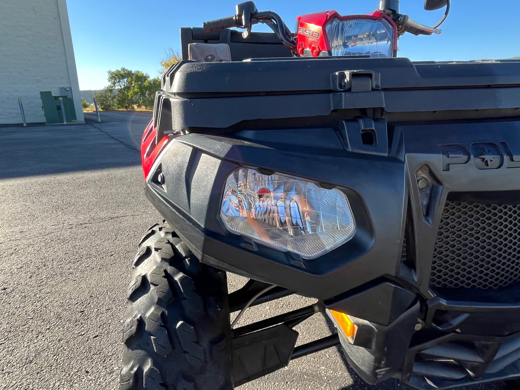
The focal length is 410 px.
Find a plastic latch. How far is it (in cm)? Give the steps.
Pixel: (356, 80)
Opposite edges: (331, 80), (380, 80)
Span in pixels = 380 − 331 = 49 px
True span ≈ 8.2 cm
Distance = focal length × true span / span in pixels = 410 × 8.2 / 49 = 68.6 cm
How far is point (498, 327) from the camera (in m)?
0.776
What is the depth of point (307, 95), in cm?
72.0
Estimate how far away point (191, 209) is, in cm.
70.0
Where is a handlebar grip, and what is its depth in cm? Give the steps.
Pixel: (220, 24)
Opposite edges: (202, 27), (236, 20)
Span in pixels = √((236 − 202)² + (27 − 20)²) = 35 px
True span ≈ 10.4 cm
Distance = focal length × true span / span in pixels = 410 × 10.4 / 35 = 121.8 cm
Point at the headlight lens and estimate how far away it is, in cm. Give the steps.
Pixel: (286, 213)
Opposite edges: (223, 196), (354, 230)
Span in pixels = √((354 − 223)² + (230 − 196)²) = 135 px
True span ≈ 22.8 cm
Distance = focal length × true span / span in pixels = 410 × 22.8 / 135 = 69.2 cm
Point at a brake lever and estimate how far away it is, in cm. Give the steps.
Pixel: (420, 28)
Opposite edges: (404, 25), (440, 32)
Span in pixels = √((440 − 404)² + (32 − 25)²) = 37 px
True span ≈ 12.8 cm
Distance = focal length × true span / span in pixels = 410 × 12.8 / 37 = 141.8 cm
